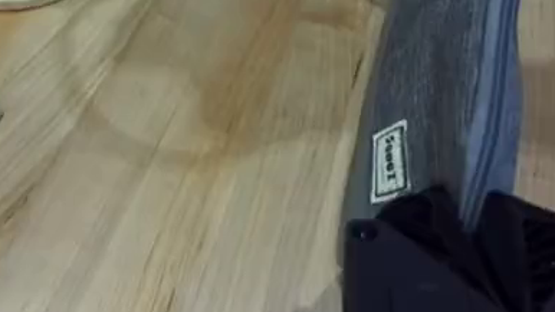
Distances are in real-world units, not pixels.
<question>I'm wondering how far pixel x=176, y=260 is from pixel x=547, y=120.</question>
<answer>Just about 23.3 centimeters.</answer>
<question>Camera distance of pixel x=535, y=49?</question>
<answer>The depth is 34.5 centimeters.</answer>
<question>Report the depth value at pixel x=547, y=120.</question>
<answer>Its depth is about 31.0 centimeters.</answer>
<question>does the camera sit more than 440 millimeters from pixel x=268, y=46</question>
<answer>no</answer>
